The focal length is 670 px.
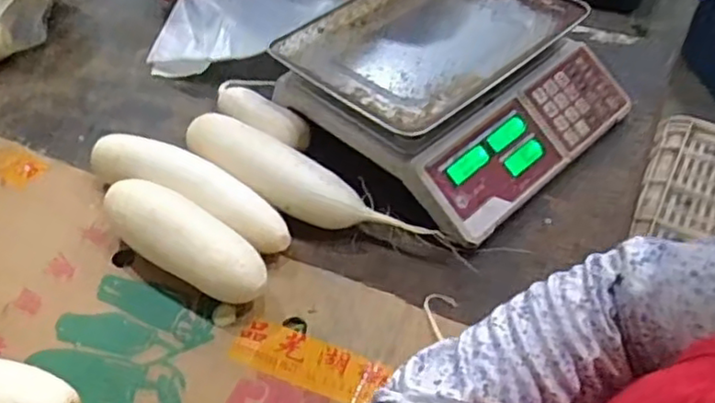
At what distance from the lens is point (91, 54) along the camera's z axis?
0.940 metres

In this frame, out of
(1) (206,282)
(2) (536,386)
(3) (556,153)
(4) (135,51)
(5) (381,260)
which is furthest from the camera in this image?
(4) (135,51)

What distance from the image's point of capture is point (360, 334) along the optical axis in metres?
0.626

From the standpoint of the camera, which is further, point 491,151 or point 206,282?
point 491,151

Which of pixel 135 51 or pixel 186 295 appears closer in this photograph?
pixel 186 295

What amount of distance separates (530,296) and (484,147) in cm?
33.6

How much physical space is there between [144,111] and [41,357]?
37.2cm

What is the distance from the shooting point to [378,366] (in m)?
0.597

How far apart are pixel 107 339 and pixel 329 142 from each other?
320mm

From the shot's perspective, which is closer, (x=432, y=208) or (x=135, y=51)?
(x=432, y=208)

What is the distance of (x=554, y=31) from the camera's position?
79.1 cm

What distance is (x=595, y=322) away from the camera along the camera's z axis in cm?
39.5

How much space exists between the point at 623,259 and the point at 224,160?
0.455 m

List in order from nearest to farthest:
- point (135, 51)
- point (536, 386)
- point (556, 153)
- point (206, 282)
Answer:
1. point (536, 386)
2. point (206, 282)
3. point (556, 153)
4. point (135, 51)

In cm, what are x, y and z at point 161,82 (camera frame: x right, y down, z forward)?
(-26.5, -16.0, 89.8)

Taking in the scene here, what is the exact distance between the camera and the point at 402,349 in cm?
61.3

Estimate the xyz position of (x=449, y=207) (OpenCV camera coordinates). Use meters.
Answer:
(0.094, 0.006, 0.683)

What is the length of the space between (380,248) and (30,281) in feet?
1.170

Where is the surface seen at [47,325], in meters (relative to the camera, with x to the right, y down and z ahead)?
(-0.293, 0.117, 0.619)

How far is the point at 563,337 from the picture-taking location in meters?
0.397

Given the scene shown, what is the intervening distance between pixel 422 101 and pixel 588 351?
1.261ft

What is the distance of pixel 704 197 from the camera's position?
1.086 m

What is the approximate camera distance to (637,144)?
81.4 centimetres
